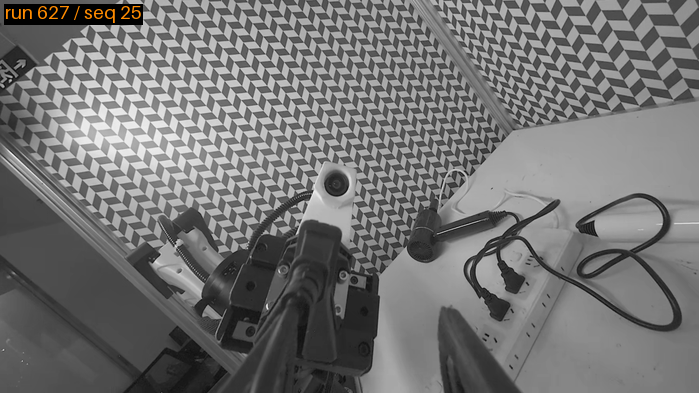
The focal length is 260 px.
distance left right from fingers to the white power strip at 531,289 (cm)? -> 22.1 centimetres right.
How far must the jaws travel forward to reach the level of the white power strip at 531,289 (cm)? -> Approx. 17.9 centimetres.
